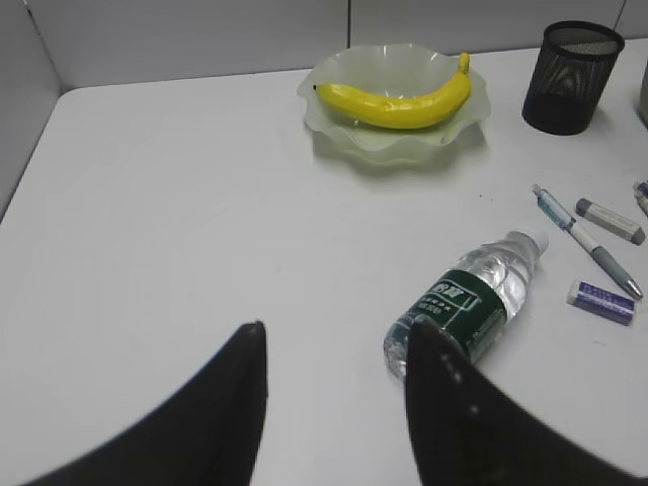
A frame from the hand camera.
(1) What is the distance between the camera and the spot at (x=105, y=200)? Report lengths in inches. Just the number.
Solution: 20.4
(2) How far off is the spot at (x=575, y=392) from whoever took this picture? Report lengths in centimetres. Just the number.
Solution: 36.2
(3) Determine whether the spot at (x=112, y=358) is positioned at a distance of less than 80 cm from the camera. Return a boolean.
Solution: True
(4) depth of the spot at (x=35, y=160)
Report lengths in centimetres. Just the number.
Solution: 56.8
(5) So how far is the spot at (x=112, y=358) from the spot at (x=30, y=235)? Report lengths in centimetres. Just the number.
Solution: 17.9
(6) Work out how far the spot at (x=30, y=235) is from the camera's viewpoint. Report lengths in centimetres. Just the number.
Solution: 48.6
